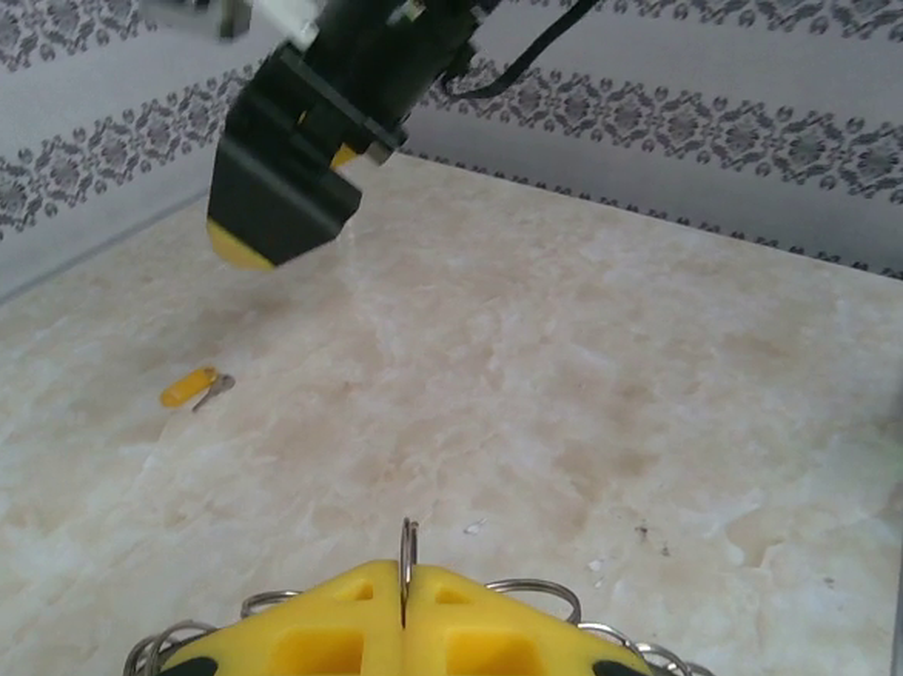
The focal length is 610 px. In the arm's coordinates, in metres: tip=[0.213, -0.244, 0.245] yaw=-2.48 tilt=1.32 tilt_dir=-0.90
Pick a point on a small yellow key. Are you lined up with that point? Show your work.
Small yellow key: at (202, 378)
Spot straight below the gripper: below the picture
Offset right in the picture: about -0.161 m
Offset up in the picture: about 0.311 m
Picture right, in the arm's axes = (cos(yaw), sin(yaw)) = (cos(-2.48), sin(-2.48)) = (-0.789, -0.614)
Picture up, in the arm's axes = (-sin(yaw), cos(yaw)) = (0.614, -0.789)
Move = offset right * picture right + offset up * picture up = -0.161 * (-0.789, -0.614) + 0.311 * (0.614, -0.789) = (0.318, -0.147) m
Goal = tip + move = (0.213, -0.244) + (0.318, -0.147) = (0.531, -0.391) m
Distance to move = sqrt(0.318^2 + (-0.147)^2) = 0.350 m
Lined up (within 0.02 m)? 0.350 >= 0.02, so no
